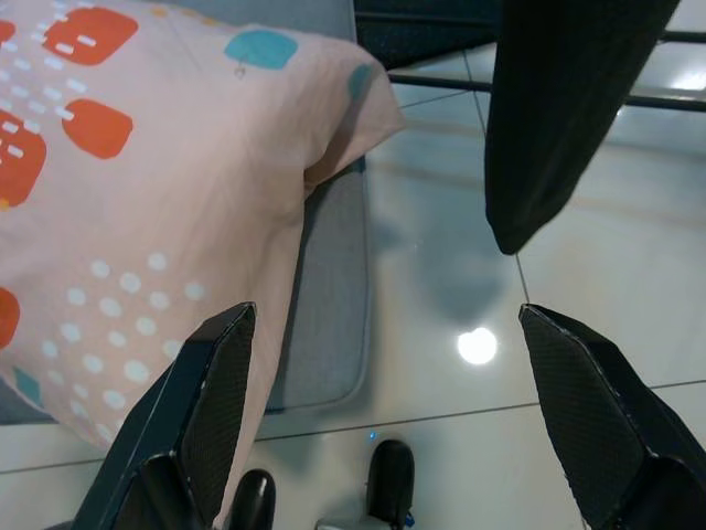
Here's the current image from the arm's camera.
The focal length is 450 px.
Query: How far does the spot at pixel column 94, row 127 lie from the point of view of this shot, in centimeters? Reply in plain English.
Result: The spot at pixel column 94, row 127 lies at roughly 33.7 centimeters from the camera.
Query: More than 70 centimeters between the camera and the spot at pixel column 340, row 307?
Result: No
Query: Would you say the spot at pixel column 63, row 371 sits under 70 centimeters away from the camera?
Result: Yes
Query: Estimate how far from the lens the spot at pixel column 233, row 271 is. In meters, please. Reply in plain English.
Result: From the viewpoint of this photo, the spot at pixel column 233, row 271 is 0.341 meters away.
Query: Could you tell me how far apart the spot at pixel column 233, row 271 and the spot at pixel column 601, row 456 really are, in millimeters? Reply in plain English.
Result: From the spot at pixel column 233, row 271 to the spot at pixel column 601, row 456 it is 298 millimeters.
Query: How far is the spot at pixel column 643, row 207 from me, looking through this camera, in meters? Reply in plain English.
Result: Looking through the camera, the spot at pixel column 643, row 207 is about 0.828 meters away.
